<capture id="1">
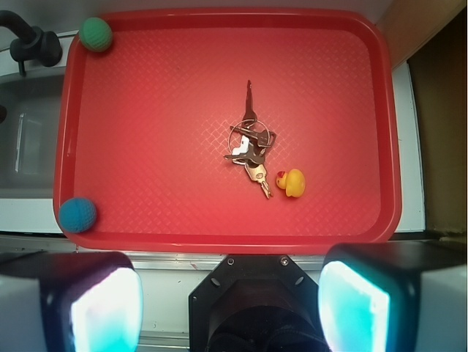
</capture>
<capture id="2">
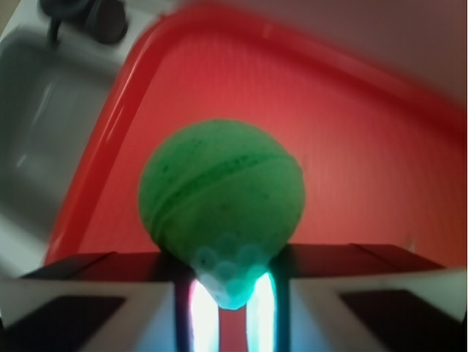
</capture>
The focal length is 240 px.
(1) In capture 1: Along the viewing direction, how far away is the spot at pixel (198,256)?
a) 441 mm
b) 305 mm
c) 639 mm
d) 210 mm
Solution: b
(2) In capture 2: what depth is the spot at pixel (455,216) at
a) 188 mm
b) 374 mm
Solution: a
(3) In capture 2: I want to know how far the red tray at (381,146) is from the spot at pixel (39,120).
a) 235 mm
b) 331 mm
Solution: b
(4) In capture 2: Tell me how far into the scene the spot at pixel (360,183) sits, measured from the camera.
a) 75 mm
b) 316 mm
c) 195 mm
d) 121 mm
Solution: c
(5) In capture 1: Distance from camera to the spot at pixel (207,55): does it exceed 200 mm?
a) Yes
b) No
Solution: a
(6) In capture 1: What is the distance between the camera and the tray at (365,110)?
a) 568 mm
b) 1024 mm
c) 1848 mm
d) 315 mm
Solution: d
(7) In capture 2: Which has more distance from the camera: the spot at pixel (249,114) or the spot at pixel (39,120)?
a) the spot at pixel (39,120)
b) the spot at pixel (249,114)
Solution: a
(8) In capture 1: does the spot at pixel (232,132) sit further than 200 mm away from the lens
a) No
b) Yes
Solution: b
